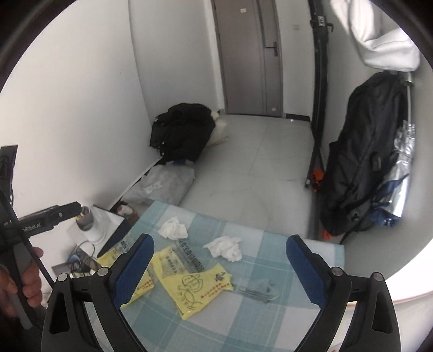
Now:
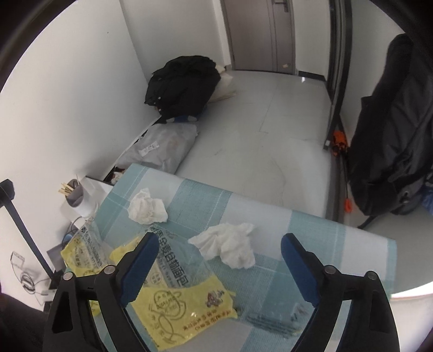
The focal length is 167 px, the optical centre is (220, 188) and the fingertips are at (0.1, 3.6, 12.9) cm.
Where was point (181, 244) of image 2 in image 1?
[198, 249]
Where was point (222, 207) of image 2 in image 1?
[222, 229]
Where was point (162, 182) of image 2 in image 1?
[181, 214]
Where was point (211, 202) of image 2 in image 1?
[215, 226]
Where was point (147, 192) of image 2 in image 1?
[176, 219]
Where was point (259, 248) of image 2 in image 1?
[244, 251]
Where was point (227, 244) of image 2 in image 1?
[226, 247]
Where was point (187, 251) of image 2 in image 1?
[202, 252]
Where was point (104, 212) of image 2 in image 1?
[136, 232]
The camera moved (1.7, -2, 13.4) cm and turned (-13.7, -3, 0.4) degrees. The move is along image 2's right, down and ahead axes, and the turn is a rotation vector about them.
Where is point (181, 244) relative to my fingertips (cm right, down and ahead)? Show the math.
Match in image 1: (198, 249)
Lens distortion: small
Corrected for the turn = (198, 249) rotated by (13.7, 3, -0.4) degrees = (208, 207)
Disparity in y = 207 - 244 = -37 px
Pixels from centre = 207 - 188 = 19 px
Depth = (focal length · move down - pixels from centre · move ahead) / disparity = (167 · (-2) - 19 · 13.4) / (-37) = (-334 - 254.6) / (-37) = -588.6 / (-37) = 15.9 cm
Right of the camera ≈ -4.0 cm
Down from the camera ≈ 5.7 cm
Offset = (right, down, depth) - fingertips = (-4.0, 5.7, 15.9) - (0.1, 3.6, 12.9) = (-4.1, 2.1, 3.0) cm
Is that point where the fingertips would close? no
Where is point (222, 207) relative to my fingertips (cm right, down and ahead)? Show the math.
Match in image 1: (222, 229)
Lens distortion: too large to triangulate
Estimated depth ≈ 19.3 cm
Right of the camera = (x - centre x) · depth / focal length = (222 - 220) · 19.3 / 167 = 0.2 cm
Down from the camera = (y - centre y) · depth / focal length = (207 - 188) · 19.3 / 167 = 2.2 cm
Offset = (right, down, depth) - fingertips = (0.2, 2.2, 19.3) - (0.1, 3.6, 12.9) = (0.1, -1.4, 6.4) cm
Is that point where the fingertips would close? no
